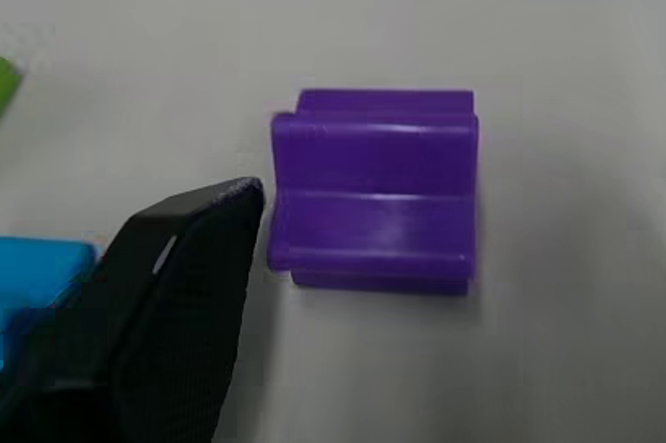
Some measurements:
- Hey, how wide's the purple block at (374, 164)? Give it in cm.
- Around 2.9 cm.
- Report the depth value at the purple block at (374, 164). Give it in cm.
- Around 9.1 cm.
